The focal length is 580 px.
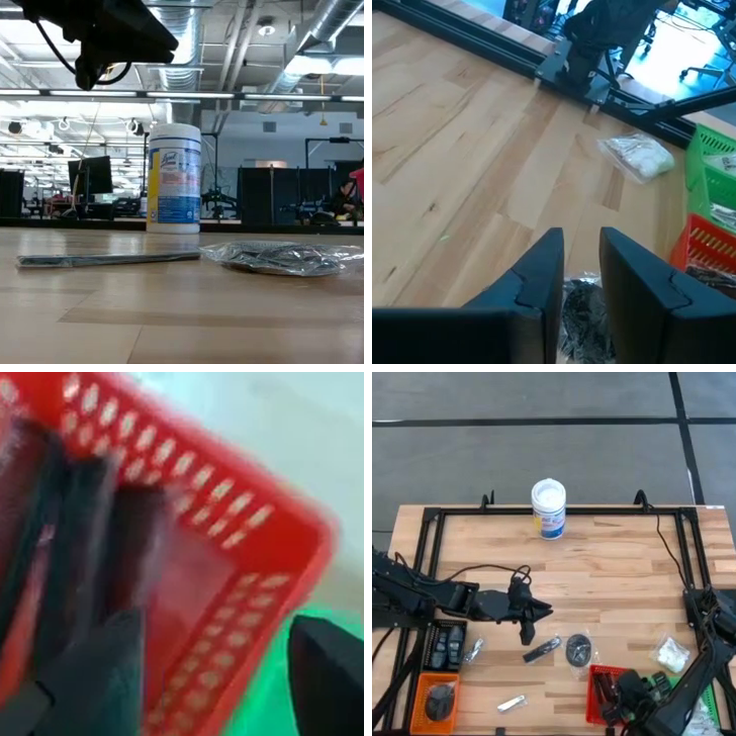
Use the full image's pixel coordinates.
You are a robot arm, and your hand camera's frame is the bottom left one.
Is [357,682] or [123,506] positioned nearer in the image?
[357,682]

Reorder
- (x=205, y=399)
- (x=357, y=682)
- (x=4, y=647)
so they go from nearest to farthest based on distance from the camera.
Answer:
(x=357, y=682) → (x=4, y=647) → (x=205, y=399)

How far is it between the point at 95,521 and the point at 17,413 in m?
0.042

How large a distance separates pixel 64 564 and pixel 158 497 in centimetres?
3.8

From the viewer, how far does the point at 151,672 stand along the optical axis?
0.680 feet

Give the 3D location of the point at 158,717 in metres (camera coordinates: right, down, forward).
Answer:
(-0.008, 0.052, 0.186)

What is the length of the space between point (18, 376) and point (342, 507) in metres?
0.127

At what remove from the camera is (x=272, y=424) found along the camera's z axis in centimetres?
22.3

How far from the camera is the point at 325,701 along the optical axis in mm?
86

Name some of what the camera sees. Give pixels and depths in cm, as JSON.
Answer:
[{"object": "red tray", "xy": [127, 568], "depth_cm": 18.5}]

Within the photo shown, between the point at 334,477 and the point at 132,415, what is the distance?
0.307ft

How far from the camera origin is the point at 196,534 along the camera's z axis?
0.693ft

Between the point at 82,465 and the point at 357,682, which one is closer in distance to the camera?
the point at 357,682

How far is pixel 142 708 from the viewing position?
0.668 ft

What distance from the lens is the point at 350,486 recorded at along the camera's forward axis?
0.734 ft

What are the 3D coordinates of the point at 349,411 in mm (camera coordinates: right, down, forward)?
(65, -56, 226)

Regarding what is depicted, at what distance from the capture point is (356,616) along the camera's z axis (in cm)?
21.9

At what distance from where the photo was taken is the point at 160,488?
19.0cm
